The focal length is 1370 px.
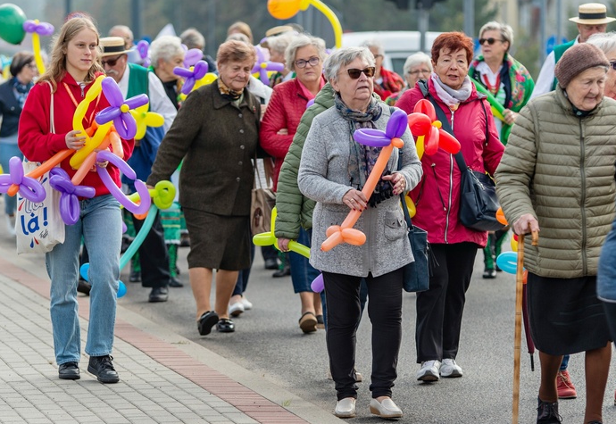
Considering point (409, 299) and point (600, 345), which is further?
point (409, 299)

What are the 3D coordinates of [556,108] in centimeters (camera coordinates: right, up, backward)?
(106, 44, -582)

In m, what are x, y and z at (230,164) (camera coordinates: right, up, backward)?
(-0.48, 0.30, -8.56)

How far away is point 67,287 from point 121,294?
144 centimetres

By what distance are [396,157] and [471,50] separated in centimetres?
125

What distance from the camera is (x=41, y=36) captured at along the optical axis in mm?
10322

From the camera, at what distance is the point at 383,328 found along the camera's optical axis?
641 centimetres

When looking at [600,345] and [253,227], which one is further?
[253,227]

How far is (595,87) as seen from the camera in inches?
224

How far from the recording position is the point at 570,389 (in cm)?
685

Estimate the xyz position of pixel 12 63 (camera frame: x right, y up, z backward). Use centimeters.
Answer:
(-300, 151, -1385)

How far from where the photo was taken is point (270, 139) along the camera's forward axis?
8497mm

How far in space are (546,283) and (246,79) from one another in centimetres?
310

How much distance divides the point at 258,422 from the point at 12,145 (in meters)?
8.38

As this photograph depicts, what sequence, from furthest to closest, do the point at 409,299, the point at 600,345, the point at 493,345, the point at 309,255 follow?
1. the point at 409,299
2. the point at 493,345
3. the point at 309,255
4. the point at 600,345

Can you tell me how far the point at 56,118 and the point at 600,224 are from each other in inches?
112

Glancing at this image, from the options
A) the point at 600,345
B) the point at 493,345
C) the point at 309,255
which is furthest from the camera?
the point at 493,345

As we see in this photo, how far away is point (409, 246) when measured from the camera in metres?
6.45

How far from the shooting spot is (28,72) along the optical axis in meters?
13.9

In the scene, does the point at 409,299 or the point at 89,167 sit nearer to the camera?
the point at 89,167

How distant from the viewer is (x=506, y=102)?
10.4m

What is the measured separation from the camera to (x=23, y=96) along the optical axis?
13958 mm

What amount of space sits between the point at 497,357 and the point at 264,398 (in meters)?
1.78
